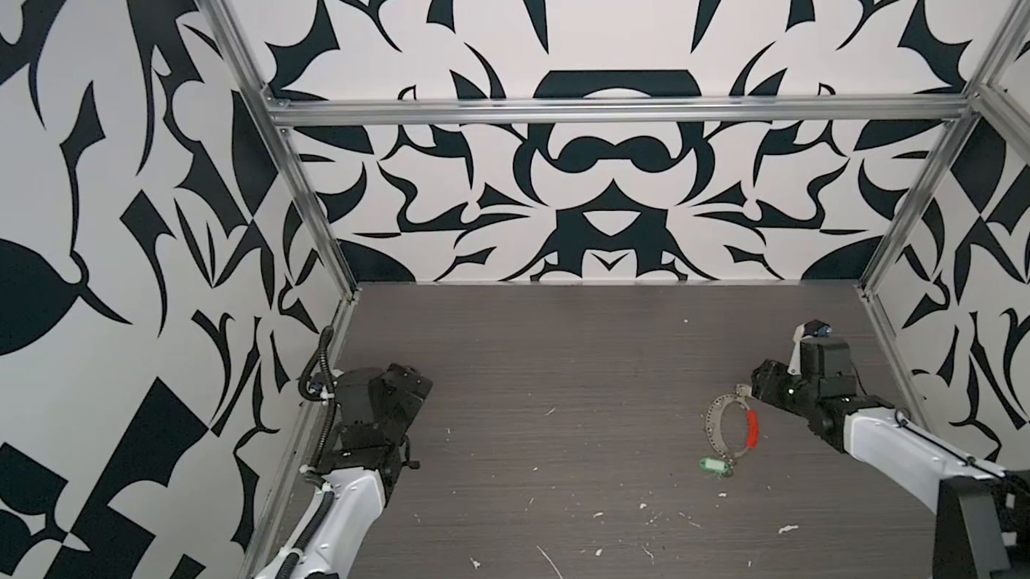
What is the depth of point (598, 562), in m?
0.85
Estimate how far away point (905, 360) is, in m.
1.16
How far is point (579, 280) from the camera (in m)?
1.28
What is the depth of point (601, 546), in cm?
86.7
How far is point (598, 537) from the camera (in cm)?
88.0
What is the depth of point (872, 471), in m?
0.62
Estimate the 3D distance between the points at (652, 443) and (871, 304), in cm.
66.3
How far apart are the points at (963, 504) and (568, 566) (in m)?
0.56
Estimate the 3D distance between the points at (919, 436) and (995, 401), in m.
0.46
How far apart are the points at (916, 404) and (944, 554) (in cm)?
69.8
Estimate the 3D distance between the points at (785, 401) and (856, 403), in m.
0.15
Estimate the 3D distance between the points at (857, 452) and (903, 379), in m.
0.58
